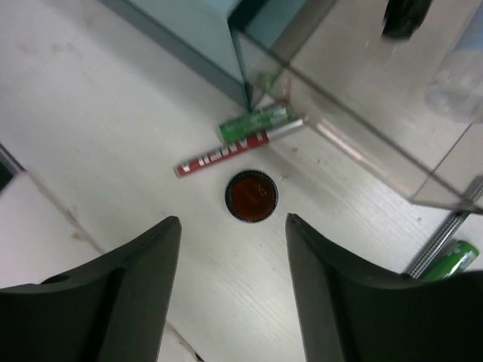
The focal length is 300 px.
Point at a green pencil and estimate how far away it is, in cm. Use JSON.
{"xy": [256, 121], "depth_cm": 27.7}
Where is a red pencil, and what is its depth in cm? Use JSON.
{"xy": [223, 154], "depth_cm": 28.6}
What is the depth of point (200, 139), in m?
0.291
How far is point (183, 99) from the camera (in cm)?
29.4
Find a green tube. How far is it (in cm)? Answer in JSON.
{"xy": [450, 259], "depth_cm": 25.2}
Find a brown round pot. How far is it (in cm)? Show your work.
Location: (251, 196)
Opposite edges: (225, 196), (278, 196)
Apparent size = 278 - 225 = 53 px
Real size: about 4.8 cm
Distance from the camera = focal length * real size / apparent size = 300 * 4.8 / 53 = 27.2 cm
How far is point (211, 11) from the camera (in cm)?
13.8
